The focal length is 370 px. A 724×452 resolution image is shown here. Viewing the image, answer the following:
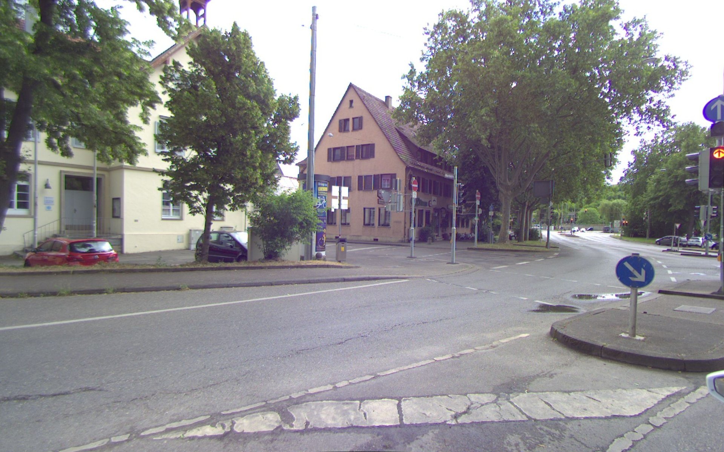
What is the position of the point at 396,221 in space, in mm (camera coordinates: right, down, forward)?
(2804, -632, 32724)

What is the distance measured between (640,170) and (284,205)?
90.1 metres

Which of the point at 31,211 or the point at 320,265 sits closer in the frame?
the point at 320,265

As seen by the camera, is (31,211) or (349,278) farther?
(31,211)

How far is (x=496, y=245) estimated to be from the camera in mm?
26184

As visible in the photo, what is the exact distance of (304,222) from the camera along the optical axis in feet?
41.2

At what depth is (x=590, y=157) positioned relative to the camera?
31290 mm

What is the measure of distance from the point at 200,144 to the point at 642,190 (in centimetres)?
7302

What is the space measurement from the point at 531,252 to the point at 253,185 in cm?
1806

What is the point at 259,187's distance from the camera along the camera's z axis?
11.5 meters

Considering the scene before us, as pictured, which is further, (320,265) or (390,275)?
(320,265)

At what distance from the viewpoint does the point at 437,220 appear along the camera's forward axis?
39.1 m

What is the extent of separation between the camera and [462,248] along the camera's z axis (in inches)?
991

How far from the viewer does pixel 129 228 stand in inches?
811

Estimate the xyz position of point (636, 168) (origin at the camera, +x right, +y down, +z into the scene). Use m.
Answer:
(53.23, -11.46, 72.82)

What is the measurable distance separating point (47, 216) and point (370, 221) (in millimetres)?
22667

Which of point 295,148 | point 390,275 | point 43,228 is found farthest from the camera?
point 43,228

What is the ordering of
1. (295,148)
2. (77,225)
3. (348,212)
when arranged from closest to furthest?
(295,148), (77,225), (348,212)

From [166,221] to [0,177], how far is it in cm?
1239

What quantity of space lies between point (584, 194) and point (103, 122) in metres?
55.2

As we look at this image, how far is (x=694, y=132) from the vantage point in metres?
57.4

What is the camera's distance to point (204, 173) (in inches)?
386

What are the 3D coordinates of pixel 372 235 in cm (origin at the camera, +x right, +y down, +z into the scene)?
(72, 63, 3425)
